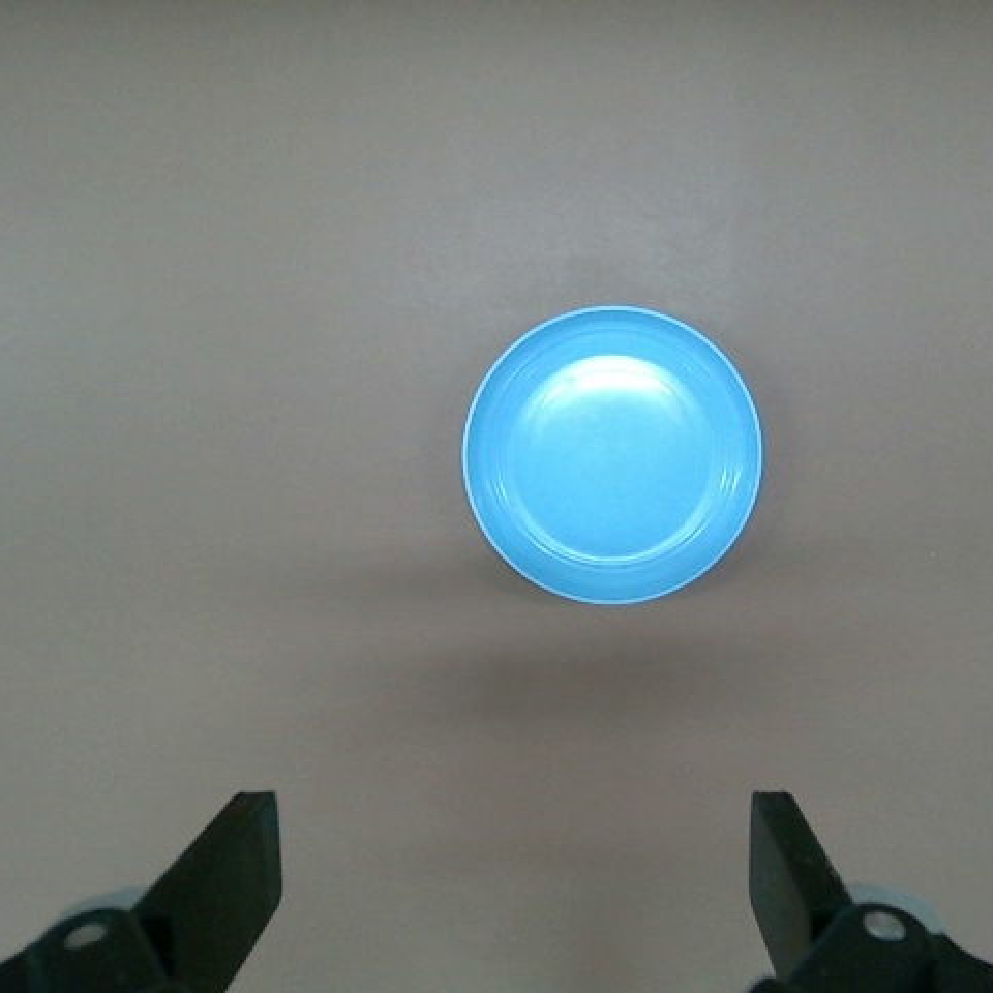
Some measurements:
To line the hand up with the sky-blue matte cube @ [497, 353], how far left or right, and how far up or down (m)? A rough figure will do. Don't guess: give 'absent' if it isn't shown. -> absent
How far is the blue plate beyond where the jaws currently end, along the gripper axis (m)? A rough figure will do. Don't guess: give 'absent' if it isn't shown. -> 0.39
